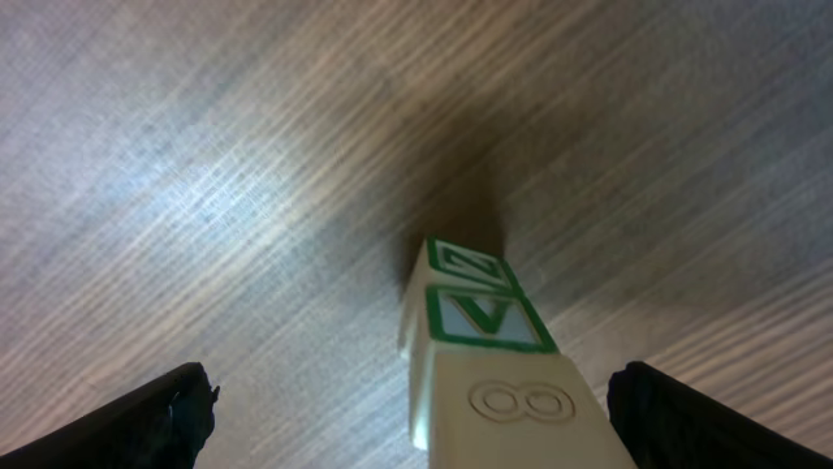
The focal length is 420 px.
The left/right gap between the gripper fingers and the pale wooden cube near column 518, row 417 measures 1.9 centimeters to the right.
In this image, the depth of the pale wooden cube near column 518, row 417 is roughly 7.3 centimeters.
